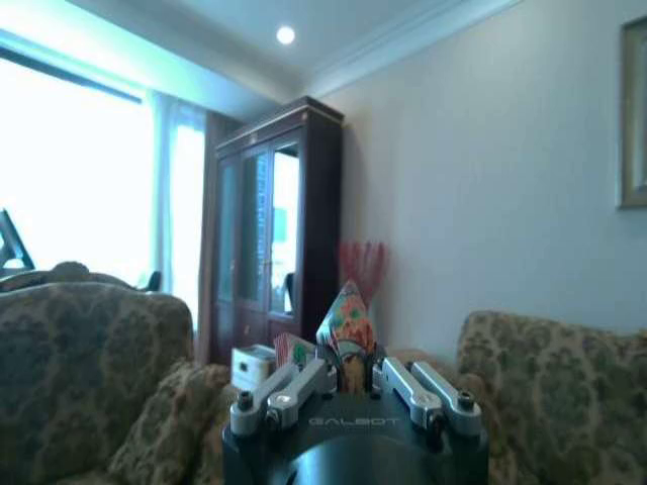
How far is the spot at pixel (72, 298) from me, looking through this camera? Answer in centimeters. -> Estimated at 138.1 cm.
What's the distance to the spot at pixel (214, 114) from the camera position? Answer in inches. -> Around 155.5 in.
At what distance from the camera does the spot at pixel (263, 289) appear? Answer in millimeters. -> The camera is 2965 mm from the spot at pixel (263, 289).
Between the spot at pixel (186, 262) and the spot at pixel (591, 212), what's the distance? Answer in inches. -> Straight line: 141.9 in.
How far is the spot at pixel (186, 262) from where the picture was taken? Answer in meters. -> It's 3.732 m away.
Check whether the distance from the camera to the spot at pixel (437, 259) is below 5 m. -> Yes.
